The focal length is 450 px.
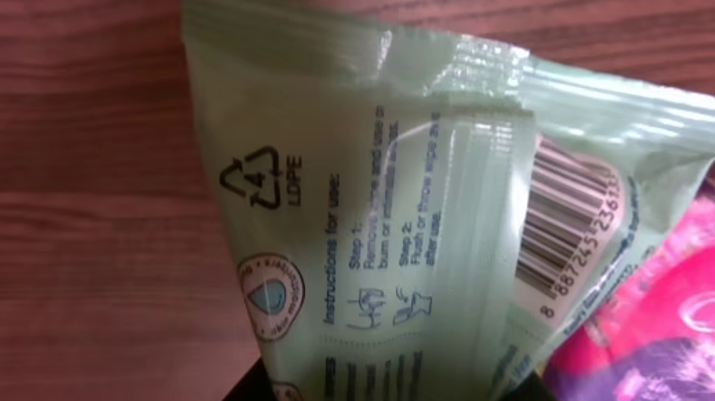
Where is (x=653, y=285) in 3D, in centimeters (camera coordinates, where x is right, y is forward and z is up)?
(11.7, 17.1, -3.4)

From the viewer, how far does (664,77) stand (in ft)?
0.654

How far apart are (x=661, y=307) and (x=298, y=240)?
17.3 centimetres

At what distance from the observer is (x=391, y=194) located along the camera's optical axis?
6.4cm

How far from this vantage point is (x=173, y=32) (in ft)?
0.585

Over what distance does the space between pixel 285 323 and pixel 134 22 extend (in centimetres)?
16.1

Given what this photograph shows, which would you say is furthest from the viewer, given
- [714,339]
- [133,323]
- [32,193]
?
[133,323]

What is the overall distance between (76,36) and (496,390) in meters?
0.193

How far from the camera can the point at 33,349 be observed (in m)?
0.222

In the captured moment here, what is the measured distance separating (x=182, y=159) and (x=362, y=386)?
0.157 metres

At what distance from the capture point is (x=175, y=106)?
0.188 meters

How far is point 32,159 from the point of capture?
19.1cm

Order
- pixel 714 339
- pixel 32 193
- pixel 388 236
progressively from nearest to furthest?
pixel 388 236 → pixel 714 339 → pixel 32 193

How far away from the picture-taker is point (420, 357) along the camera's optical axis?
6.8 cm

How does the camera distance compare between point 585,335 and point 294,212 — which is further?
point 585,335

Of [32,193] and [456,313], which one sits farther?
[32,193]

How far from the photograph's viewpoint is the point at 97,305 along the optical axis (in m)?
0.217

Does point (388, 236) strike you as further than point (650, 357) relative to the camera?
No

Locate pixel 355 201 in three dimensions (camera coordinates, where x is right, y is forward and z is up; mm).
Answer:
(0, 64, 0)

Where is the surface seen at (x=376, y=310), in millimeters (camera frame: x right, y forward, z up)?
(3, 65, -16)

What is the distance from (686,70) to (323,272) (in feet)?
0.719

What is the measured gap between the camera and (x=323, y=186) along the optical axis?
6.5 centimetres

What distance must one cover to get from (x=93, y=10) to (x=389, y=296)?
0.174 metres
